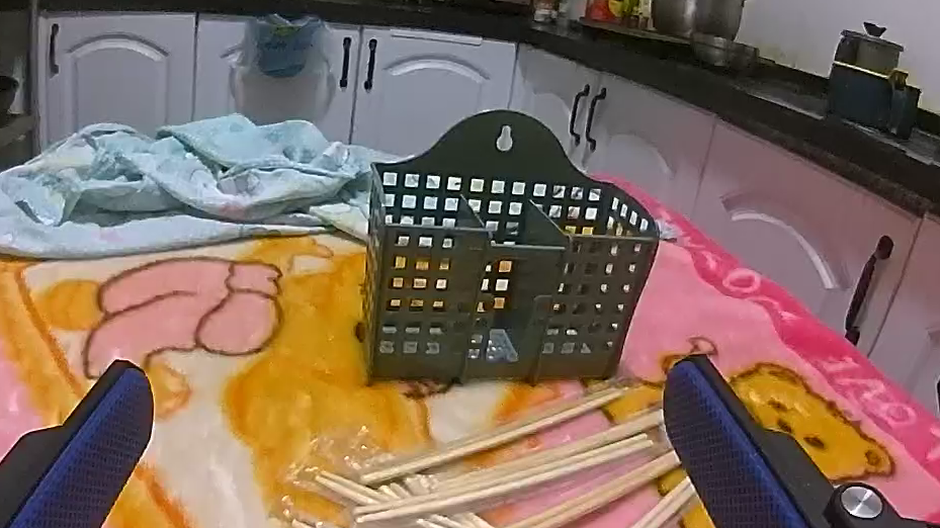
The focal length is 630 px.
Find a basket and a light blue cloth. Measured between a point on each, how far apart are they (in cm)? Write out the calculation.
Basket: at (508, 263), depth ≈ 37.6 cm
Light blue cloth: at (114, 190), depth ≈ 52.9 cm
Gap across the image ≈ 32.9 cm
Depth gap = 52.9 - 37.6 = 15.3 cm
Total distance = √(gap across the image² + depth gap²) = √(32.9² + 15.3²) = 36.3 cm
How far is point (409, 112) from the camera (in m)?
1.607
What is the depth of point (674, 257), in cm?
61.8
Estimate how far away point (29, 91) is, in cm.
138.4
